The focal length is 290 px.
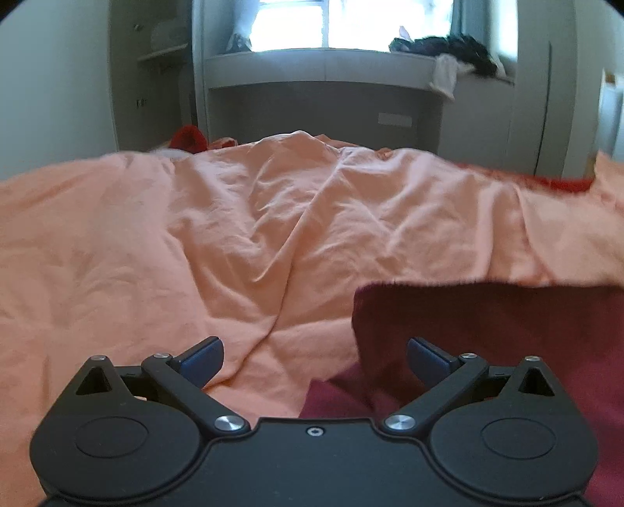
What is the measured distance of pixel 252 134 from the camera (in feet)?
6.684

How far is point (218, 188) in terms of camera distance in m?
0.469

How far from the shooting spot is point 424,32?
159.7 cm

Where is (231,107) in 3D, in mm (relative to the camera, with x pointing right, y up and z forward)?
(-605, 1147, 1743)

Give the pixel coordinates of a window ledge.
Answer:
(332, 62)

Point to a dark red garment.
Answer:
[507,343]

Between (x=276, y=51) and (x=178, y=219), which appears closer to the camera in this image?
(x=178, y=219)

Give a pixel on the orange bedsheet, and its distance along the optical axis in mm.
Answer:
(234, 234), 368 mm

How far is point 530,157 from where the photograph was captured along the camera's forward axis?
56.81 inches

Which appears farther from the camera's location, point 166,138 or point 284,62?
point 166,138

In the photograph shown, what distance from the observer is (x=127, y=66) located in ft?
3.949

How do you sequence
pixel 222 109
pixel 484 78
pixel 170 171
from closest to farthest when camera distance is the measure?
1. pixel 170 171
2. pixel 484 78
3. pixel 222 109

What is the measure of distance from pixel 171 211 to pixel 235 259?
20.0cm

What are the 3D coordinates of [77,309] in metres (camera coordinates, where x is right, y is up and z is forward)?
(-0.219, -0.033, 0.198)

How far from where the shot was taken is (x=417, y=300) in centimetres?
19.9

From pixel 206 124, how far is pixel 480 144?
163.4 cm

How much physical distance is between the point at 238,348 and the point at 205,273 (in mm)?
125

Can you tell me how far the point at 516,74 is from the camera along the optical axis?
1152 millimetres

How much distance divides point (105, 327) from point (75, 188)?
450mm

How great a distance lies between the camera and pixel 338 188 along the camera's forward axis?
1.419 feet
